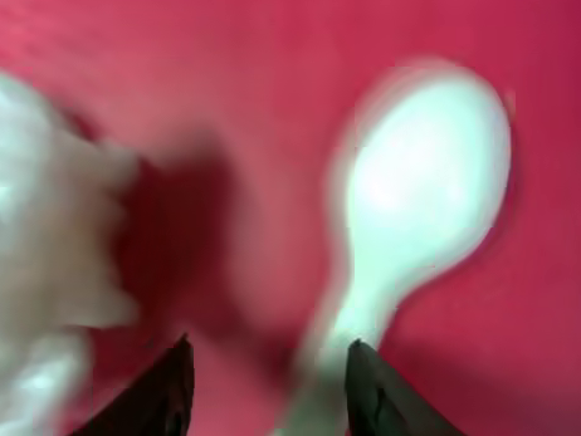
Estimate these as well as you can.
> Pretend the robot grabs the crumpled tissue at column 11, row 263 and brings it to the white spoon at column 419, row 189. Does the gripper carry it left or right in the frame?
Right.
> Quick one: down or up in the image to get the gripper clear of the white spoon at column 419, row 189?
Down.
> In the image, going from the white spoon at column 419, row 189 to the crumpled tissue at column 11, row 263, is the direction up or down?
Down.
